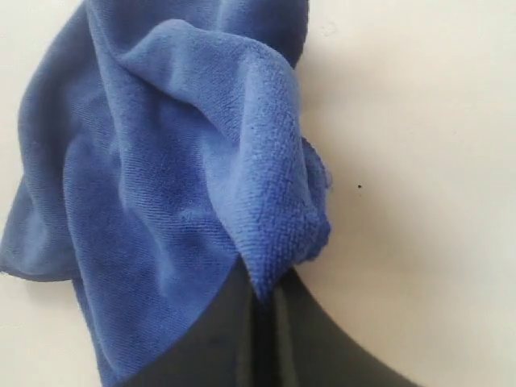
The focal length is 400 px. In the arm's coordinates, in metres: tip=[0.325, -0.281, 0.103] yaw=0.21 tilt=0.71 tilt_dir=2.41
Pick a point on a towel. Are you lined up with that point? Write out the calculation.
Towel: pixel (162, 185)
Going straight down, the gripper lands at: (332, 272)
Error right in the image ≈ -0.061 m
Error up in the image ≈ 0.037 m
Image right, in the arm's axes = (cos(yaw), sin(yaw)) = (cos(0.21), sin(0.21)) = (0.978, 0.208)
Image up, in the arm's axes = (-sin(yaw), cos(yaw)) = (-0.208, 0.978)
Move = error right · image right + error up · image up = -0.061 · (0.978, 0.208) + 0.037 · (-0.208, 0.978) = (-0.067, 0.023) m
New position = tip + move = (0.325, -0.281) + (-0.067, 0.023) = (0.258, -0.258) m
Length of the move = √((-0.067)² + 0.023²) = 0.071 m
Lined up (within 0.02 m)? 0.071 ≥ 0.02, so no
